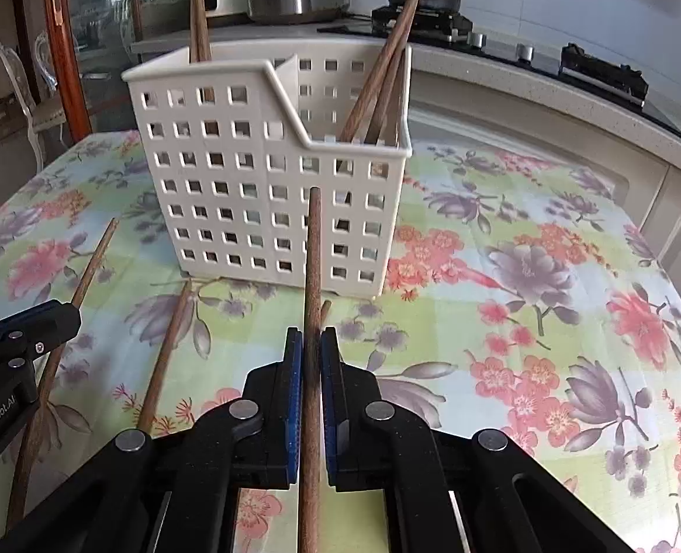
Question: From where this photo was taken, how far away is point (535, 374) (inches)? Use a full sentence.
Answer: The distance from the camera to point (535, 374) is 7.7 in.

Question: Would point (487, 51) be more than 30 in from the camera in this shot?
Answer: No.

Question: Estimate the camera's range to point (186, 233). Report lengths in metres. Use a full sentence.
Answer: The camera is separated from point (186, 233) by 0.216 m.

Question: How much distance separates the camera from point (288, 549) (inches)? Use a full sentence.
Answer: In camera coordinates, point (288, 549) has a depth of 5.0 in.

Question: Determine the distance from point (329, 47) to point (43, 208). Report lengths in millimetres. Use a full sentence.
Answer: In the real scene, point (329, 47) and point (43, 208) are separated by 363 mm, point to point.

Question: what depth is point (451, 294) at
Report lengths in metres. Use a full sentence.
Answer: In camera coordinates, point (451, 294) has a depth of 0.244 m.

